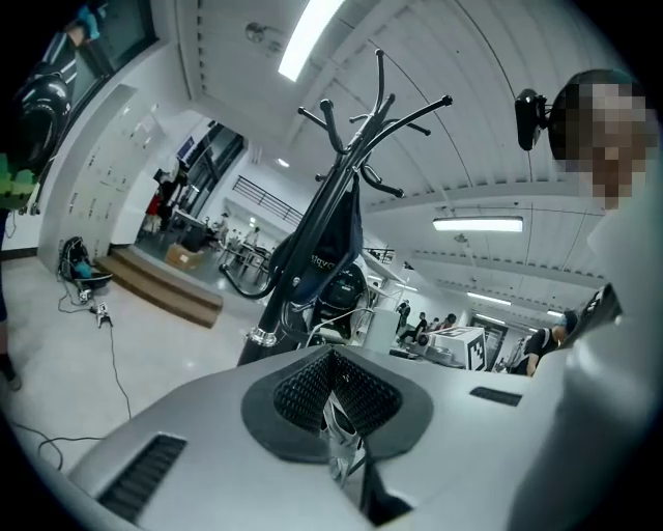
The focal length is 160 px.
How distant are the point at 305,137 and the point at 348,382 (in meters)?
2.742

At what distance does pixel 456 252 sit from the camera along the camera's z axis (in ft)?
9.282

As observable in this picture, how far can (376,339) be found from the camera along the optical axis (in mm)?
178

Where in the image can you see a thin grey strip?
(342,436)

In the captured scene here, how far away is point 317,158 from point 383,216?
1.675 metres

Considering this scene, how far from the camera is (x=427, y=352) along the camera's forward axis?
198mm

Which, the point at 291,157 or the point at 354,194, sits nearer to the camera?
the point at 354,194

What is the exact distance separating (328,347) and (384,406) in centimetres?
5.2

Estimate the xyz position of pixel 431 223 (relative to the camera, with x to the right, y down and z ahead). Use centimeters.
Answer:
(180.4, -75.9, 245.9)

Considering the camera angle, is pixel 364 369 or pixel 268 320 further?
pixel 268 320

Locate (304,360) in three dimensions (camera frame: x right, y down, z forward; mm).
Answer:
(-15, 55, 83)

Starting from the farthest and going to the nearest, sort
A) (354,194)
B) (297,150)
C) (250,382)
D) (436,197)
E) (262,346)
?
(297,150) > (436,197) > (354,194) > (262,346) > (250,382)

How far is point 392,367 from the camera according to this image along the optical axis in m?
0.072

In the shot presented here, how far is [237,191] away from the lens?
5021mm

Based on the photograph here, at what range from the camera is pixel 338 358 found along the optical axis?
9.5cm

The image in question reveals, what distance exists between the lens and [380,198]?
8.788 feet

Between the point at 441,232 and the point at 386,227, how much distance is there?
47.32 inches

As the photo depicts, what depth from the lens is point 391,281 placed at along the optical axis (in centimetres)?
351.9
